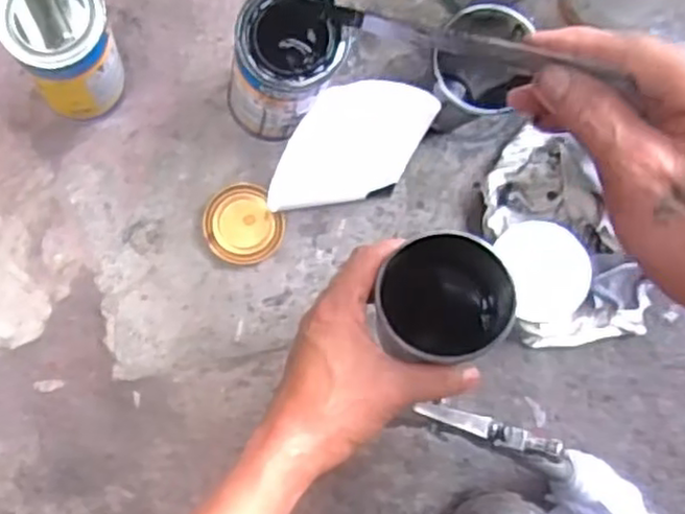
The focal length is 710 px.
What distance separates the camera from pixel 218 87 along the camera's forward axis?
589 mm

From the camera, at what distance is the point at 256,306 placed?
573mm

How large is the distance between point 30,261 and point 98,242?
58 mm

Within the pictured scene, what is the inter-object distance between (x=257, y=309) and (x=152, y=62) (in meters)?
0.23

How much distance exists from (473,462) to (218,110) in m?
0.36

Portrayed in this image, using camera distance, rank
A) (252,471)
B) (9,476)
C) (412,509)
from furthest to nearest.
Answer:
(412,509)
(9,476)
(252,471)

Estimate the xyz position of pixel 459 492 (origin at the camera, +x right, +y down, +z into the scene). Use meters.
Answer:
(0.092, 0.196, 0.608)

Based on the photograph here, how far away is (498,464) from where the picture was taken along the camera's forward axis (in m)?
0.62

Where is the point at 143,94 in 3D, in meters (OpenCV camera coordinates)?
(-0.170, -0.137, 0.582)

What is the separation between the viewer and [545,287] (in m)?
0.60

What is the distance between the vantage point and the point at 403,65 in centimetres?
62.0

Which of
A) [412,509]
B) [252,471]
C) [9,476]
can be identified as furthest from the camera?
[412,509]

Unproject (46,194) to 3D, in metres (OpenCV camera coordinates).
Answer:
(-0.246, -0.052, 0.555)

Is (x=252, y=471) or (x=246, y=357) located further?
(x=246, y=357)

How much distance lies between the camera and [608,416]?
63.4cm

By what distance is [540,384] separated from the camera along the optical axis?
62.0cm

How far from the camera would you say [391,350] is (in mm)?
437

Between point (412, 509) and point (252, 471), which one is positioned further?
point (412, 509)

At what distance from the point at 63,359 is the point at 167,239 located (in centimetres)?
13.1

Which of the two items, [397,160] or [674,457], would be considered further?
[674,457]

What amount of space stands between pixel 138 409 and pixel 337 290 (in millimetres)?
225

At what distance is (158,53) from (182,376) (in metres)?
0.27

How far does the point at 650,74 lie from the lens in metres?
0.33
